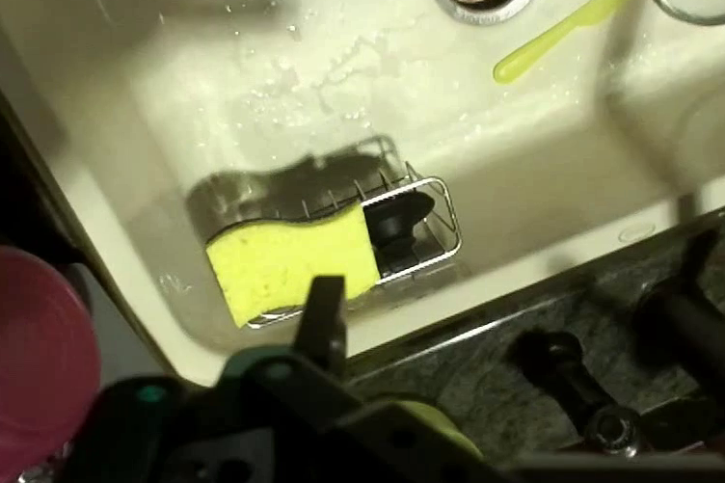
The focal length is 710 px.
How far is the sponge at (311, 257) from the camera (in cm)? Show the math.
Actual size ≈ 11.3 cm
Edges: (218, 280), (370, 243)
Apparent size = √((370 − 218)² + (280 − 243)²) = 156 px
Distance from the camera = focal length × actual size / apparent size = 710 × 11.3 / 156 = 51.4 cm
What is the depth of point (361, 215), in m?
0.518
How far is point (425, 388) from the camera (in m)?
0.527
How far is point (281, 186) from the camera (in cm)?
66.6
